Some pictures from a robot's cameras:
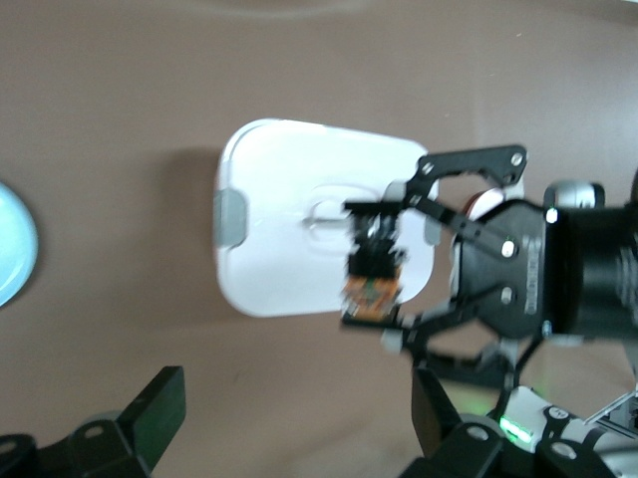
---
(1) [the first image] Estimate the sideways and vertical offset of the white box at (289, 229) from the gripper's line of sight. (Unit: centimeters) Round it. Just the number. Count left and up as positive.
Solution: (3, 5)
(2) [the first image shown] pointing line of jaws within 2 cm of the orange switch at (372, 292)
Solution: No.
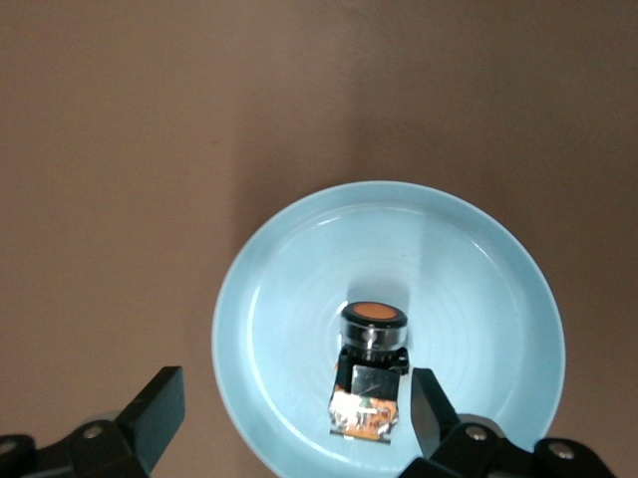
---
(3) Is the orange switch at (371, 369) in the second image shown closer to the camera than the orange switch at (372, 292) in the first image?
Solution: Yes.
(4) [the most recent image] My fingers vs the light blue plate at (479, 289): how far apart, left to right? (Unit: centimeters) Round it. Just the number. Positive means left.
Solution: -9
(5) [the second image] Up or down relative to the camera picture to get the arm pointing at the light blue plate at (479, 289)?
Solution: up
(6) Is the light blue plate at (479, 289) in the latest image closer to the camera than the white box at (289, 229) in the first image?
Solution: Yes.
